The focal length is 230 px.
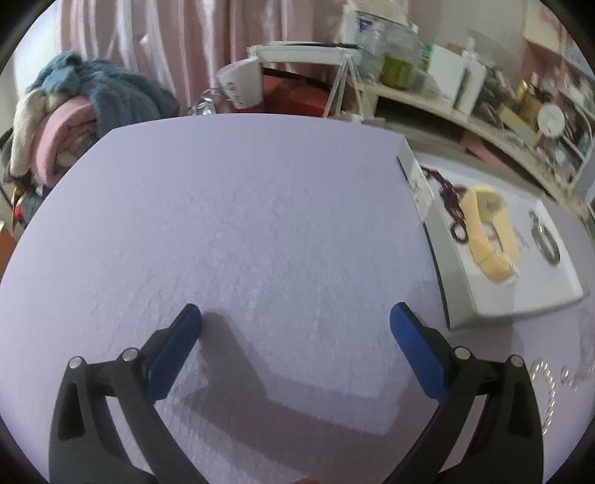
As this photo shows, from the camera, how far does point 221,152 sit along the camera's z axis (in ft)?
0.691

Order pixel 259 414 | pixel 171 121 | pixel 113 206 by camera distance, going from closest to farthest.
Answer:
pixel 259 414 → pixel 113 206 → pixel 171 121

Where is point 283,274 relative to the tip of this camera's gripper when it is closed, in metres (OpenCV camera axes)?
(-0.008, -0.017, 0.003)

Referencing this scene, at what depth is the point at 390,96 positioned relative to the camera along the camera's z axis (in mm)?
449

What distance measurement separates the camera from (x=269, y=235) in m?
0.150

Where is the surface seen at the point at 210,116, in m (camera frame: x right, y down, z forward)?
(-0.121, -0.178, 0.270)

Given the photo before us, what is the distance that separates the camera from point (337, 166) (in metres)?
0.201

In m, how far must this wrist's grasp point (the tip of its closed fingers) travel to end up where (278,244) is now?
0.039

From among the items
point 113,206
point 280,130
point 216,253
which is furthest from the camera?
point 280,130

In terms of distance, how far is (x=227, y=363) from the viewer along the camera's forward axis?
0.330ft

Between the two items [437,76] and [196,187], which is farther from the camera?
[437,76]

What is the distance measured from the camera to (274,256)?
14.0 centimetres

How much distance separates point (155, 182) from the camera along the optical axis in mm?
182

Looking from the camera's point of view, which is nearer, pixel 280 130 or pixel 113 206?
pixel 113 206

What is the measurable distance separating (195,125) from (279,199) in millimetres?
190

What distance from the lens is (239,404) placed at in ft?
0.290

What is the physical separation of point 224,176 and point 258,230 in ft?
0.232

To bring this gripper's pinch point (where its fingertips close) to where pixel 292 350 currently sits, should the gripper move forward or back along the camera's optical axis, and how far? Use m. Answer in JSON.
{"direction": "back", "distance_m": 0.024}

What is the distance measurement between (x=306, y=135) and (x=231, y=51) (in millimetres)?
739

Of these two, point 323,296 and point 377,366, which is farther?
point 323,296

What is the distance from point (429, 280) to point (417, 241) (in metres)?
0.033

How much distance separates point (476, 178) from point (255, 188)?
0.263 meters

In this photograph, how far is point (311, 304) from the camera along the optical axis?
123 mm

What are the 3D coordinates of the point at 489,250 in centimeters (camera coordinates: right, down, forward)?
(14.3, 0.5, 12.5)

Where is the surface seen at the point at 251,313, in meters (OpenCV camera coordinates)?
(-0.024, 0.038, 0.118)

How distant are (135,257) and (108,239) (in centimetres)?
4.2

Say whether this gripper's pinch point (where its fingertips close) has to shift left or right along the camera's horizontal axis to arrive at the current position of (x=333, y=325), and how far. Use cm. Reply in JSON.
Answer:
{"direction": "right", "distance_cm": 2.0}
